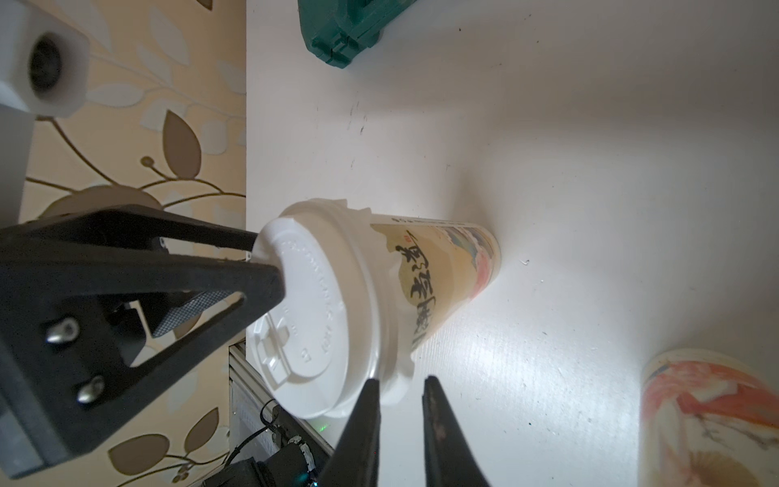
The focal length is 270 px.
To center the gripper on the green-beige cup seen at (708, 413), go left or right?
Horizontally, the green-beige cup seen at (708, 413) is offset from the gripper to the right.
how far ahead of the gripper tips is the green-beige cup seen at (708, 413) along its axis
To be level with the green-beige cup seen at (708, 413), the gripper must still advance 0.8 cm.
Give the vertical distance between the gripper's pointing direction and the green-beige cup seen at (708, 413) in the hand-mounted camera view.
The up/down move of the end effector in its own frame that lines it up with the green-beige cup seen at (708, 413) is 2.1 cm down.
